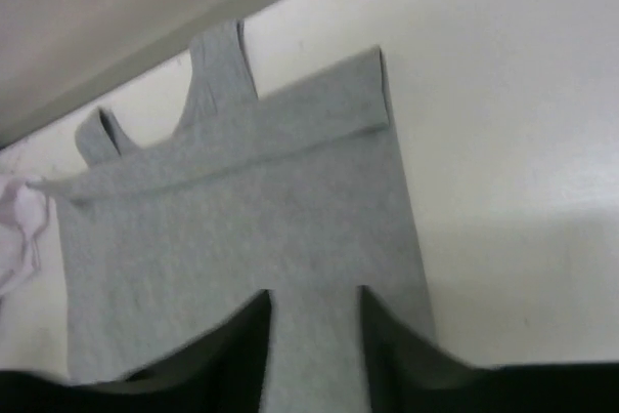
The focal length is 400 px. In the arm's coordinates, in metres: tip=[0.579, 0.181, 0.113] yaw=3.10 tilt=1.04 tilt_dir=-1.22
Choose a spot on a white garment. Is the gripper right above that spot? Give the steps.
White garment: pixel (23, 205)
Spot straight below the gripper: (402, 285)
Offset right in the picture ≈ -0.424 m
Offset up in the picture ≈ 0.078 m
Picture right, in the arm's axes = (cos(yaw), sin(yaw)) = (cos(3.10), sin(3.10)) = (-0.999, 0.042)
Picture up, in the arm's axes = (-sin(yaw), cos(yaw)) = (-0.042, -0.999)
Move = offset right * picture right + offset up * picture up = -0.424 * (-0.999, 0.042) + 0.078 * (-0.042, -0.999) = (0.420, -0.096) m
Goal = tip + move = (0.579, 0.181) + (0.420, -0.096) = (0.999, 0.085) m
Distance to move = sqrt(0.420^2 + (-0.096)^2) = 0.431 m
Lined up (within 0.02 m)? 0.431 >= 0.02, so no
